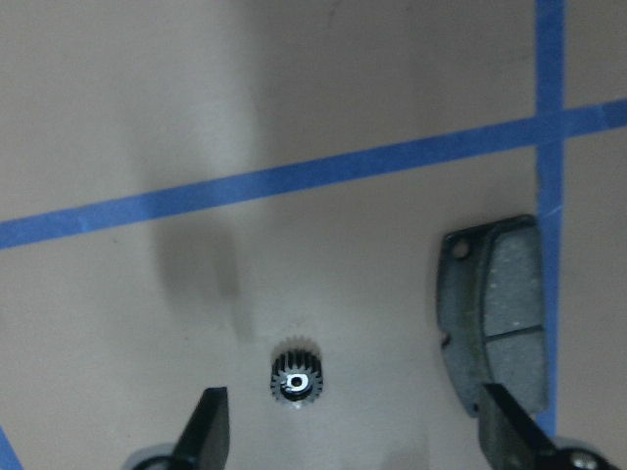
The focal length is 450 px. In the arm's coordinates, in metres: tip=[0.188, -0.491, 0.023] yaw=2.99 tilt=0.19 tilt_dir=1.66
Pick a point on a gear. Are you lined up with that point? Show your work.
Gear: at (297, 369)
Going straight down, the gripper lands at: (342, 350)
Gap right in the picture ≈ -0.020 m
Gap up in the picture ≈ -0.003 m
Picture right, in the arm's axes = (cos(yaw), sin(yaw)) = (cos(2.99), sin(2.99)) = (-0.989, 0.151)
Picture up, in the arm's axes = (-sin(yaw), cos(yaw)) = (-0.151, -0.989)
Move = gap right * picture right + gap up * picture up = -0.020 * (-0.989, 0.151) + (-0.003) * (-0.151, -0.989) = (0.020, 0.000) m
Goal = tip + move = (0.188, -0.491) + (0.020, 0.000) = (0.208, -0.491) m
Distance to move = sqrt(0.020^2 + 0.000^2) = 0.02000 m
Lined up (within 0.02 m)? 0.02000 >= 0.02, so no
